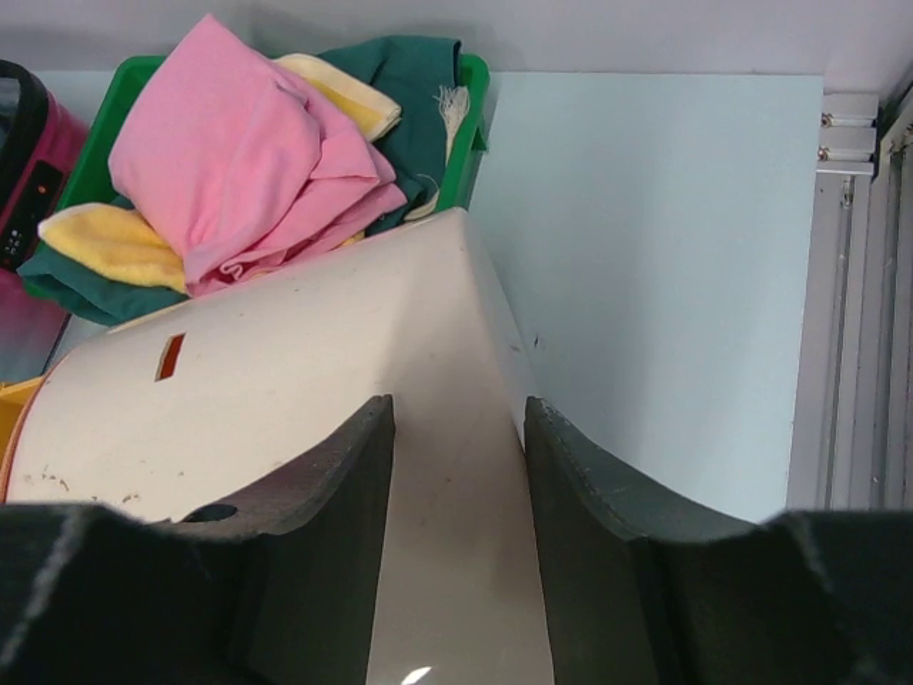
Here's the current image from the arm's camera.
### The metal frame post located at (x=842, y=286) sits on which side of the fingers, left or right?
right

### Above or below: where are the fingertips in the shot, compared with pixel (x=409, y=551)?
above

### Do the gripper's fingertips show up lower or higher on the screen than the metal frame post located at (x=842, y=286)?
lower

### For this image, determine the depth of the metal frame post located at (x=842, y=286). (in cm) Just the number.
38.5

